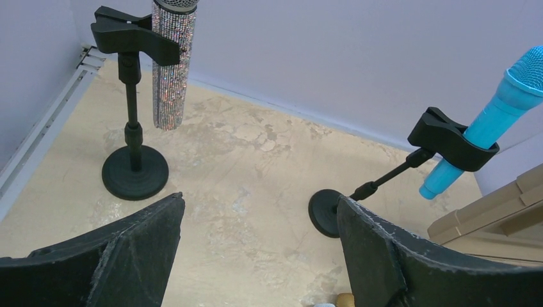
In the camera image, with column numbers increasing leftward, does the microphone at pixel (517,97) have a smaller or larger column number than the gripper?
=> Smaller
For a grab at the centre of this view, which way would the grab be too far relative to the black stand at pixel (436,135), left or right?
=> Left
